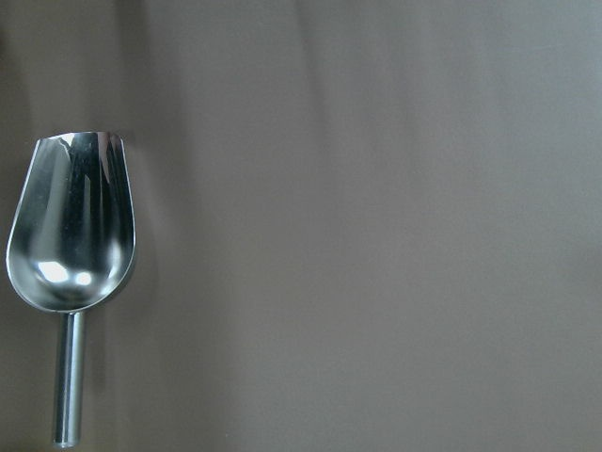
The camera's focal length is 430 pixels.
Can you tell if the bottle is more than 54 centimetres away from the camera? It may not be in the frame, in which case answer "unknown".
unknown

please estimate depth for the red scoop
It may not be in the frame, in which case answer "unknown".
unknown

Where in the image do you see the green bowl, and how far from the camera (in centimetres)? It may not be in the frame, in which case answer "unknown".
unknown

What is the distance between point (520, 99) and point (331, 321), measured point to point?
Around 24.5 centimetres.

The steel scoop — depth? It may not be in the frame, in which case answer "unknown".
It's about 34.1 centimetres away.

